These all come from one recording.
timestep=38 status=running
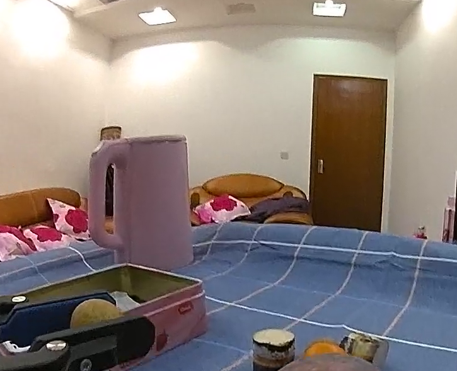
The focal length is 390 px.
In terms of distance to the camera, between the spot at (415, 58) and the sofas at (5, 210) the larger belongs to the spot at (415, 58).
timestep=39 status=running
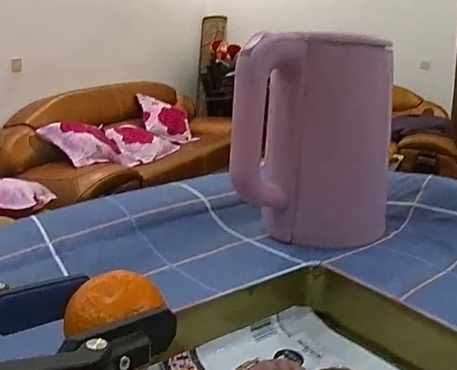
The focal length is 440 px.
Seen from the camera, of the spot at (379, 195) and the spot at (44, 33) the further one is the spot at (44, 33).
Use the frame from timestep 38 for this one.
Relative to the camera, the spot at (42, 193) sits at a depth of 329 cm.
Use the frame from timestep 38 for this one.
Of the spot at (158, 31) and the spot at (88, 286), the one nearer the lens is the spot at (88, 286).
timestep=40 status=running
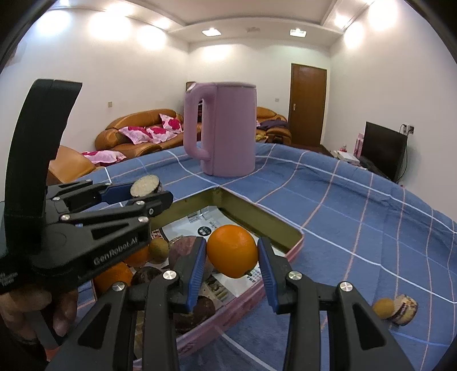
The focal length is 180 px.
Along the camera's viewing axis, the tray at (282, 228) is 19 cm out.
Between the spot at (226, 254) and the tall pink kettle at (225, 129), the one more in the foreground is the spot at (226, 254).
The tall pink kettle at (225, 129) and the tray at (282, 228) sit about 25 cm from each other.
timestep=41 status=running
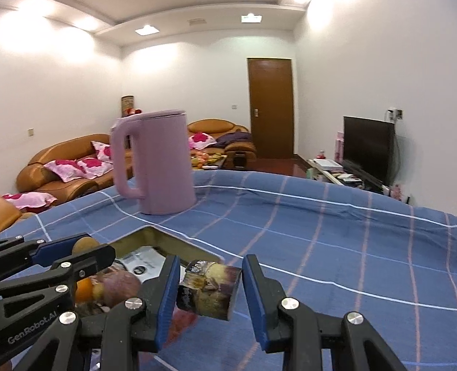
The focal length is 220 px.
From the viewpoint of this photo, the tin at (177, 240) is 28 cm away.
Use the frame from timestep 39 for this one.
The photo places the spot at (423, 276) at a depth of 35 cm.
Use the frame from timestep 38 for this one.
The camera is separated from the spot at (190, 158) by 472 cm.
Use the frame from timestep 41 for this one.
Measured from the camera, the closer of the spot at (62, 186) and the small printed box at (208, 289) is the small printed box at (208, 289).
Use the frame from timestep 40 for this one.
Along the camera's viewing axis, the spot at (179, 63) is 321 cm out.
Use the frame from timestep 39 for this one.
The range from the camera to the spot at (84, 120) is 280 cm.
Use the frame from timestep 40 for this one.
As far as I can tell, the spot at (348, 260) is 18 cm from the camera.
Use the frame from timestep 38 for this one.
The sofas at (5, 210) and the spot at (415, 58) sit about 389 cm from each other.
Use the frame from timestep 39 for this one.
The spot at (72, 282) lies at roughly 19 cm from the camera.
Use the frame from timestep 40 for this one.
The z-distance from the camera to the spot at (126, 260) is 16 cm.
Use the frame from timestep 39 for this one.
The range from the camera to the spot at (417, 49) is 386 cm.
